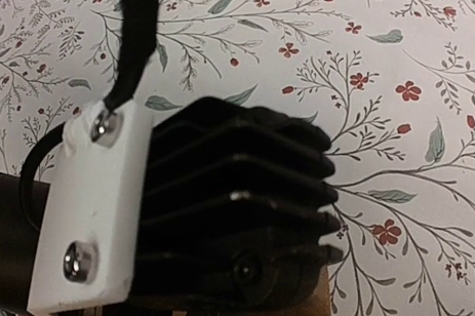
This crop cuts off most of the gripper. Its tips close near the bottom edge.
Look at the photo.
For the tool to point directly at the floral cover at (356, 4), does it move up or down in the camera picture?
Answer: up
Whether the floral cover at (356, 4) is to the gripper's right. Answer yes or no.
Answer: Yes.
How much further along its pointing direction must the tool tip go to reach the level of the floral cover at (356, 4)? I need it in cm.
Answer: 21.0
